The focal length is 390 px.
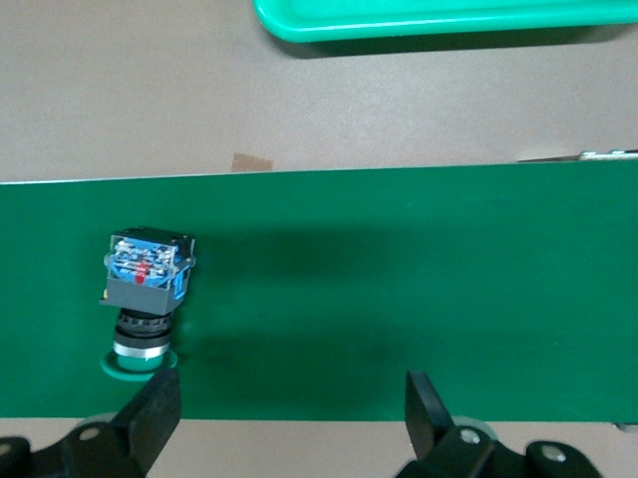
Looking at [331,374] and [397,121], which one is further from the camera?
[397,121]

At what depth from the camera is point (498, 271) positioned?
20.9 centimetres

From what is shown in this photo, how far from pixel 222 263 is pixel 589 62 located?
269 mm

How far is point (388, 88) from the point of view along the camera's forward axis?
0.263 meters

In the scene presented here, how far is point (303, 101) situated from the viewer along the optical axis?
26.9 centimetres

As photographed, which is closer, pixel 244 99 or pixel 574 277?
pixel 574 277

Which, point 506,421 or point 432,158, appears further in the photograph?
point 432,158

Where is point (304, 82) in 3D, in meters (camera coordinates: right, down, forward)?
(-0.012, -0.110, 0.266)

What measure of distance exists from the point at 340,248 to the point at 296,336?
57 mm

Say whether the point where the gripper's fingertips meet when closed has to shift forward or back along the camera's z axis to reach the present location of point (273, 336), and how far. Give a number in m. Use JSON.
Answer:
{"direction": "forward", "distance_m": 0.059}

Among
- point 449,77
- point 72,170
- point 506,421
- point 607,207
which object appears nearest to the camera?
point 607,207

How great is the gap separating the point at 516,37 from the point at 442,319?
192 millimetres

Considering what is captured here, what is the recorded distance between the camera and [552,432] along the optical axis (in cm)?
30.3

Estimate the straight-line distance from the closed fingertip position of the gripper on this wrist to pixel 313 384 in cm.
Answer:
6.7

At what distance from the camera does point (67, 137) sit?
28.5cm

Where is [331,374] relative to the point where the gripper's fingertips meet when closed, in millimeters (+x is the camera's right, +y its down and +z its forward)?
(17, 19, 61)

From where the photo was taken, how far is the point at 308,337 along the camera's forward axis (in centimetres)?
22.2

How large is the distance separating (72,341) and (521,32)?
34.5 centimetres

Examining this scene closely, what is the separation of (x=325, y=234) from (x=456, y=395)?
4.75 inches

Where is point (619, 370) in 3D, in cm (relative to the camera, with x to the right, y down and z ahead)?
(16.8, 7.3, 21.5)

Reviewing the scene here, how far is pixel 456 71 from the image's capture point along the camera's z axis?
258mm

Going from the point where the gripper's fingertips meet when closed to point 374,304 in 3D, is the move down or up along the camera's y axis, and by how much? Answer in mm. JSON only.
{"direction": "up", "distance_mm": 24}

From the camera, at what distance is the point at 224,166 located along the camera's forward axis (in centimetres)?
28.1

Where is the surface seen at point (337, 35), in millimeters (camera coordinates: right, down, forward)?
(10, -127, 236)

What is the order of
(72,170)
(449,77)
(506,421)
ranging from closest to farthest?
(506,421), (449,77), (72,170)

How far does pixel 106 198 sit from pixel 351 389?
0.583 feet

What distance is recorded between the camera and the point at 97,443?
101 mm
